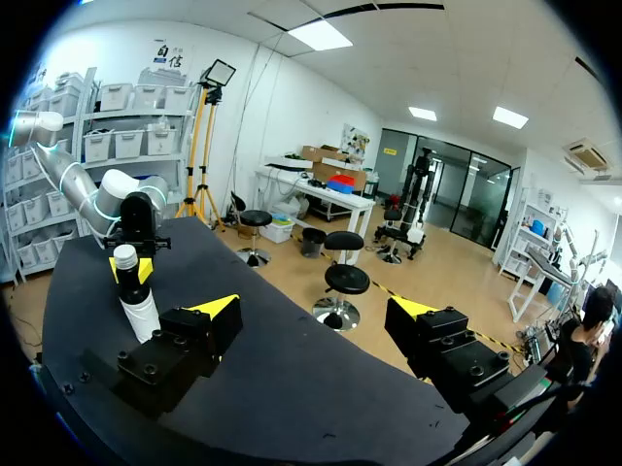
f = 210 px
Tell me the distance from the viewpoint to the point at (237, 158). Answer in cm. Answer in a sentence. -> The z-distance from the camera to the point at (237, 158) is 238.1 centimeters.
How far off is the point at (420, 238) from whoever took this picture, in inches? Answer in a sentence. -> From where the picture was taken, the point at (420, 238) is about 106.2 inches away.
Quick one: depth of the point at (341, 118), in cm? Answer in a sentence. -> The estimated depth of the point at (341, 118) from the camera is 350.2 centimeters.
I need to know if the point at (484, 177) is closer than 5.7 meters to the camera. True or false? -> True
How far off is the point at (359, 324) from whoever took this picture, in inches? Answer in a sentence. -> The point at (359, 324) is at a depth of 54.8 inches.
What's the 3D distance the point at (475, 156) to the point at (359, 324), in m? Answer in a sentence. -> The distance of the point at (475, 156) from the point at (359, 324) is about 4.574 meters.
